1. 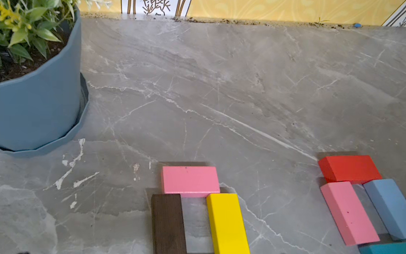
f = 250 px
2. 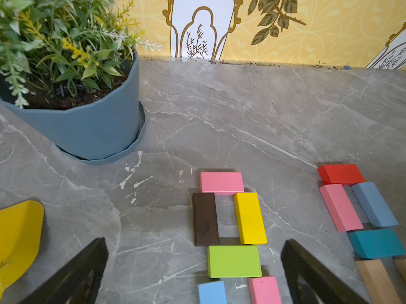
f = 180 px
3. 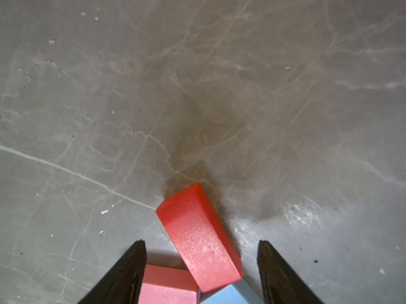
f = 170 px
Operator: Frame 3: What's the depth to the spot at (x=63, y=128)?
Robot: 12.3 centimetres
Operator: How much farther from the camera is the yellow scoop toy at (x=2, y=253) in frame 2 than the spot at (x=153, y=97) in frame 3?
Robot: 5.7 centimetres
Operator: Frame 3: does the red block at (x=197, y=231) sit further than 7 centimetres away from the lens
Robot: Yes
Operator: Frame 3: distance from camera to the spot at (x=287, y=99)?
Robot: 10.0 centimetres
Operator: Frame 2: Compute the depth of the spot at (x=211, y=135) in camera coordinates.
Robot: 31.2 centimetres
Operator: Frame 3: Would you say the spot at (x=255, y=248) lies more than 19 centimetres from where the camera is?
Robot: No
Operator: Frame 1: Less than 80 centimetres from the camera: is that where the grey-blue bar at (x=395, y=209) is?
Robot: Yes
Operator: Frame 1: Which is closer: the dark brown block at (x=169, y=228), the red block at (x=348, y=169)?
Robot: The dark brown block
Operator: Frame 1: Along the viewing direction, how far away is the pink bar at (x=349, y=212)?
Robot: 30.8 centimetres
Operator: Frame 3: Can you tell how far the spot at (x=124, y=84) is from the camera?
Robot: 11.1 centimetres
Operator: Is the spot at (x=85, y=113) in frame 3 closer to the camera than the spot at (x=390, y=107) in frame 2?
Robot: Yes
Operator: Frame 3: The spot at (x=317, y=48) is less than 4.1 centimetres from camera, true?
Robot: No
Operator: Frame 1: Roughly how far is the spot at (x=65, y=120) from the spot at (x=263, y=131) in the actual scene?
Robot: 24.7 centimetres
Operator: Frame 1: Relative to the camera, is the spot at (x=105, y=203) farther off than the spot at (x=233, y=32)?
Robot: No
